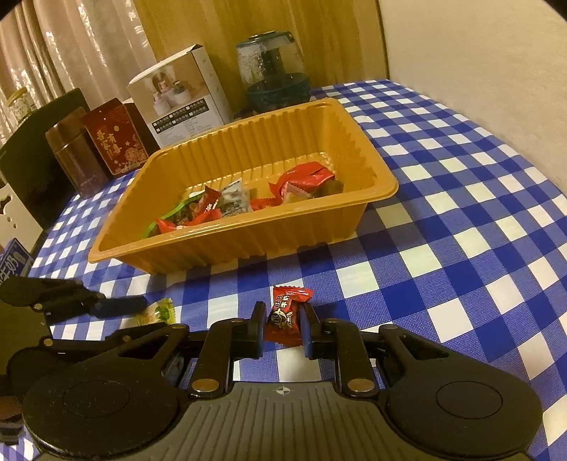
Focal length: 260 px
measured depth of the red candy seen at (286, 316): 5.3 inches.
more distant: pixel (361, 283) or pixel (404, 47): Pixel (404, 47).
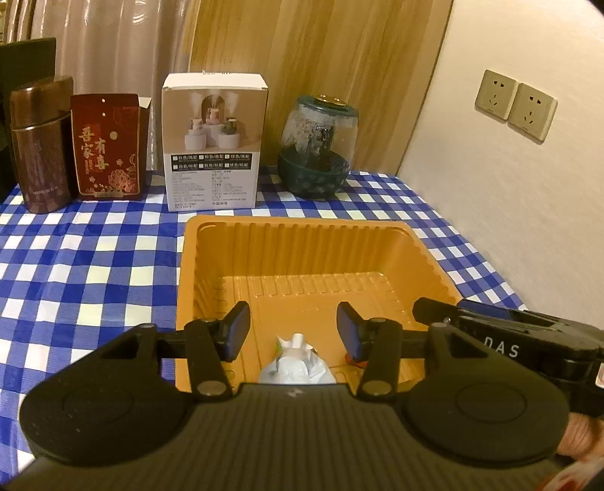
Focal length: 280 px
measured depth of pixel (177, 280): 11.4 inches.
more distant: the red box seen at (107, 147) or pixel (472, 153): Pixel (472, 153).
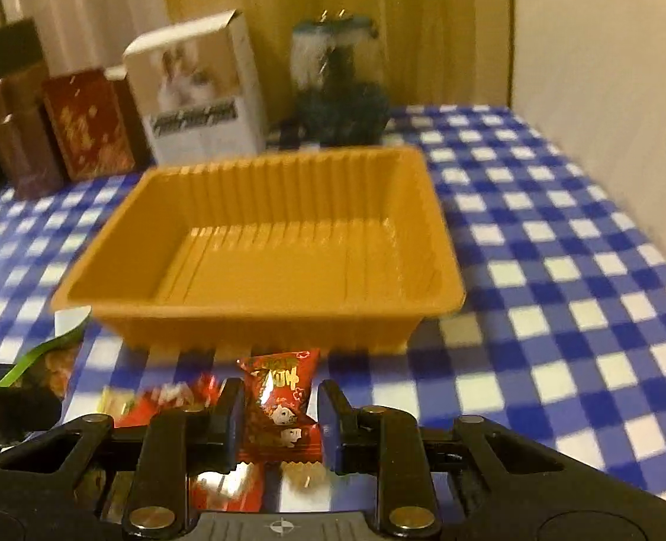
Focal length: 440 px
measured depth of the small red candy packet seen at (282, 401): 5.3 inches.
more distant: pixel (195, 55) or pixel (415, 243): Pixel (195, 55).
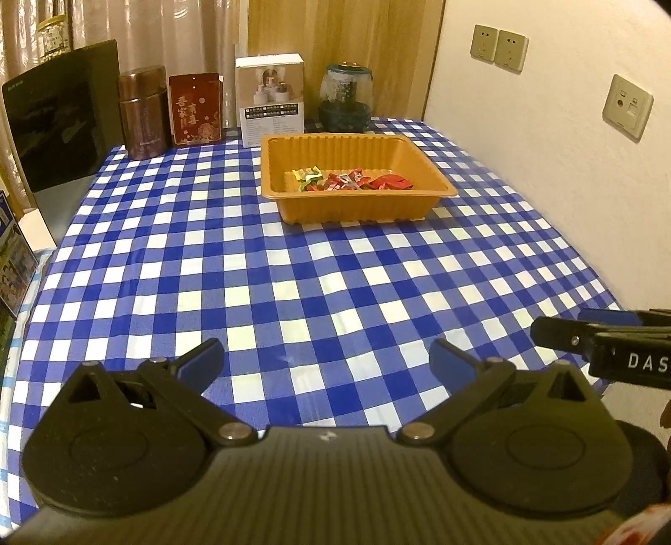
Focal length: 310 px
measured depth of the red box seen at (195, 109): 21.4 inches.
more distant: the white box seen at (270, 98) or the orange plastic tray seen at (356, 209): The white box.
